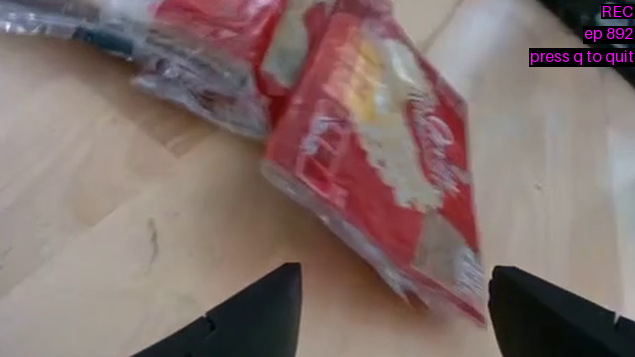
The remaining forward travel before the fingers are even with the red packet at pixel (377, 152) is 6.5 centimetres.
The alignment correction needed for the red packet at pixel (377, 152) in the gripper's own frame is 0.1 centimetres to the left and 1.8 centimetres up.
